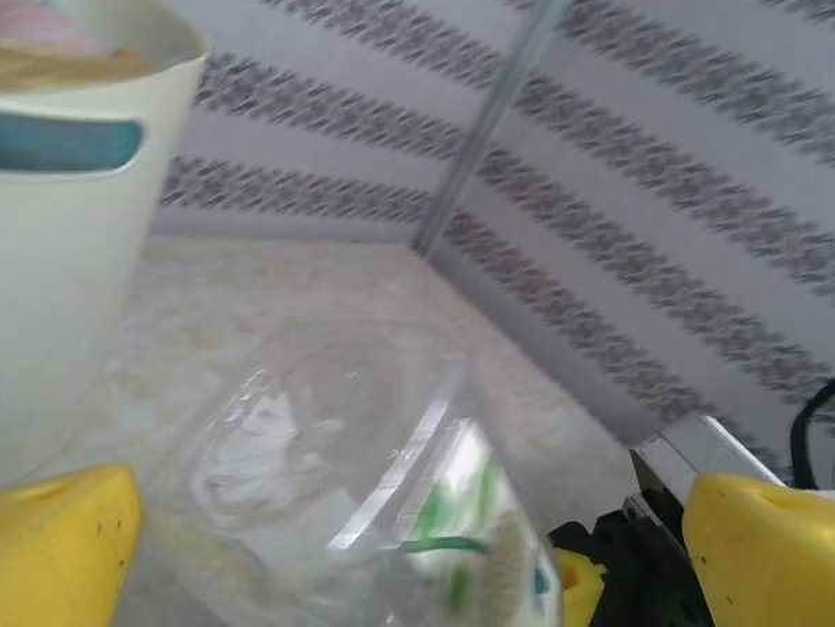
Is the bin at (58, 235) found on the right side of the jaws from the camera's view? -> nope
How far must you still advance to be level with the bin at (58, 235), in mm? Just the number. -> 178
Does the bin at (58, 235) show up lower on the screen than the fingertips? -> nope
